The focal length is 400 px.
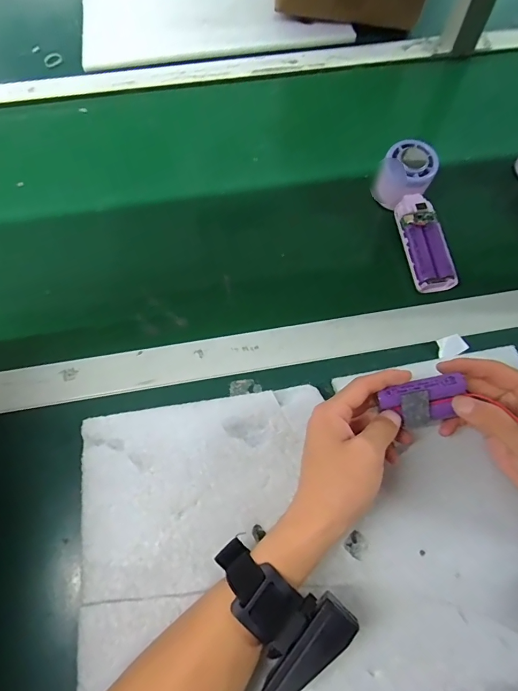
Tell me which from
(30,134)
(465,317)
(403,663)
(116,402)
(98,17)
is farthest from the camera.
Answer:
(98,17)

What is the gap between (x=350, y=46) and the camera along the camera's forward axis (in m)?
0.599

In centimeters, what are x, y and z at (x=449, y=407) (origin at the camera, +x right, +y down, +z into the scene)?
(14.7, 4.8, 31.0)

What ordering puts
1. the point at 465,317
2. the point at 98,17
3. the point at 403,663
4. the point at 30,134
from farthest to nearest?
the point at 98,17
the point at 30,134
the point at 465,317
the point at 403,663

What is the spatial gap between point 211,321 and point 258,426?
0.236 meters

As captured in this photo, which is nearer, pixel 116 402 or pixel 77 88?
pixel 116 402

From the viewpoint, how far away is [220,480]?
0.333 meters

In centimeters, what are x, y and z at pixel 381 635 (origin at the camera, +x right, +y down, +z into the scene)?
(8.9, 20.9, 29.0)

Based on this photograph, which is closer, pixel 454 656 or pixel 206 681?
pixel 206 681

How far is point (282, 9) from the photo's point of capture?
59.1cm

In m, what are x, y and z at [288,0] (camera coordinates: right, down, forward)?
(0.043, -0.498, 0.579)

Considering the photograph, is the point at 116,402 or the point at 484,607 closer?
the point at 484,607

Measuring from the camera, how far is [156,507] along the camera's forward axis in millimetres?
321

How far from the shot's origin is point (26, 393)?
36.9 cm

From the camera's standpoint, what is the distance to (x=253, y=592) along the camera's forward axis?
24.6 cm

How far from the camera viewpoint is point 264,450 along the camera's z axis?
344 mm

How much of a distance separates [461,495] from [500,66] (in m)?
0.692

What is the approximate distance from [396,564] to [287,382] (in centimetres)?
17.1

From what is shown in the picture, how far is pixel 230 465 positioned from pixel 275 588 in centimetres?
10.8

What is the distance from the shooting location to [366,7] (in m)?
0.569

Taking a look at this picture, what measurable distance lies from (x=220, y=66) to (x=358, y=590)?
651 mm

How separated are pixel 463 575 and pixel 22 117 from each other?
0.690m

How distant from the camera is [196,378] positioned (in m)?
0.381
